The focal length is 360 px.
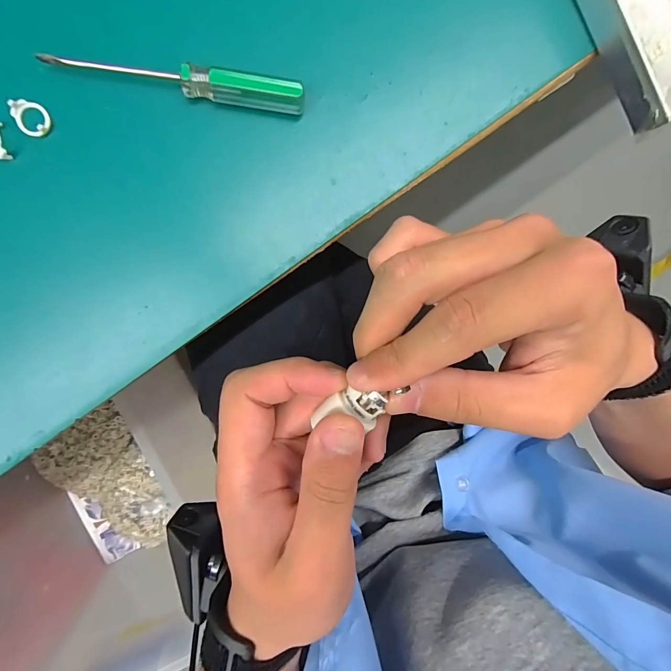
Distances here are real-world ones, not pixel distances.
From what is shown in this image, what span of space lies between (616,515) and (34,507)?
110.0cm

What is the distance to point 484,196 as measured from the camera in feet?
3.48

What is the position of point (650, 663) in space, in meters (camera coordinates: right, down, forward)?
(0.126, 0.131, 0.143)

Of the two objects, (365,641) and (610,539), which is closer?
(365,641)

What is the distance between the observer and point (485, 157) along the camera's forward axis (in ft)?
3.30

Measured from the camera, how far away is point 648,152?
1.21 meters

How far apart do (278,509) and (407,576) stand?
0.534 ft

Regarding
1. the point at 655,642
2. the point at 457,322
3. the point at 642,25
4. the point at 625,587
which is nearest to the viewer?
the point at 457,322

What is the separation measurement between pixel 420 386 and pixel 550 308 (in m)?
0.05

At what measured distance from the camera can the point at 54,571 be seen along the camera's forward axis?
80.9cm

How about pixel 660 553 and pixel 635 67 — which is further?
pixel 660 553

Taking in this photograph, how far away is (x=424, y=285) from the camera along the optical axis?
120mm

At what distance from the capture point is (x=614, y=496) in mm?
234

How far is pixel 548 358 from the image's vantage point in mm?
131

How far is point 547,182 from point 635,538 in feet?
3.56

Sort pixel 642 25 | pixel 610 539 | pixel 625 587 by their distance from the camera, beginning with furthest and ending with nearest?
1. pixel 610 539
2. pixel 625 587
3. pixel 642 25

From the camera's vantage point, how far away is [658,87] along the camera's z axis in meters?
0.18

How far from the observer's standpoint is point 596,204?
1.34 metres

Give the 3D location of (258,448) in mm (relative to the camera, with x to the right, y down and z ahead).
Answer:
(-29, 42, 134)

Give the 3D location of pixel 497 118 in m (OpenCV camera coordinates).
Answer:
(0.087, -0.117, 0.192)

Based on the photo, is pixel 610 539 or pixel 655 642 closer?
pixel 655 642

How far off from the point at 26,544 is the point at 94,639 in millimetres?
261

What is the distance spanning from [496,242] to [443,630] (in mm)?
209
